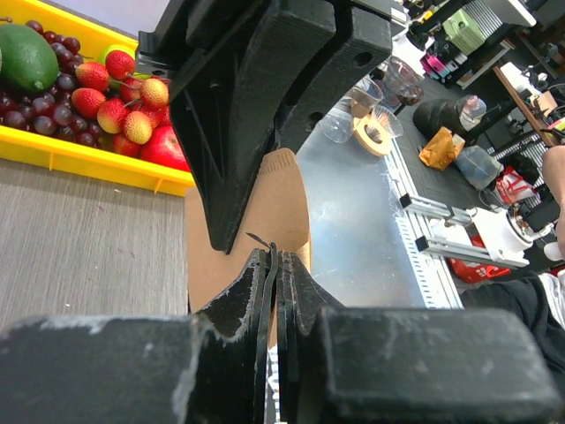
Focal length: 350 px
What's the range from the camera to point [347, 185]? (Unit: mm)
735 mm
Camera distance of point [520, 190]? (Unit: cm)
335.9 cm
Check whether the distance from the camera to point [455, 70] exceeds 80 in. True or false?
True
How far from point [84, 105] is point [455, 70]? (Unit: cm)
472.4 cm
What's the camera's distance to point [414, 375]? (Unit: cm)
3.0 cm
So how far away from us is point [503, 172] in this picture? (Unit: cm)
347.8 cm
